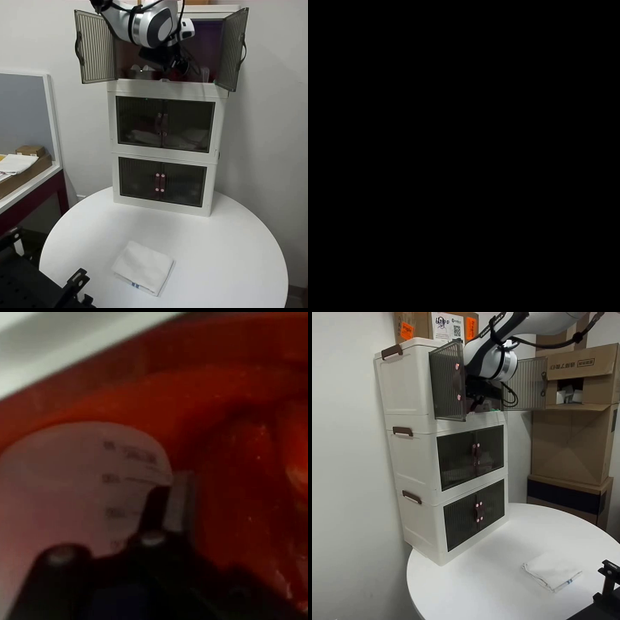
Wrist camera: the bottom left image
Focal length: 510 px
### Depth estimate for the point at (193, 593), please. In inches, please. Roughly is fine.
About 4 inches.

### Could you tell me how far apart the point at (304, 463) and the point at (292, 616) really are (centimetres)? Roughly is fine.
Straight line: 10 centimetres.

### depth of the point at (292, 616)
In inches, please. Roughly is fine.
Maybe 3 inches.

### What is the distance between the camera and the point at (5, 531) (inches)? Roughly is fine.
About 7 inches.

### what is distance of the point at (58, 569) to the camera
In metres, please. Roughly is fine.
That's 0.11 metres.

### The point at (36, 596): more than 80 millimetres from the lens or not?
Yes

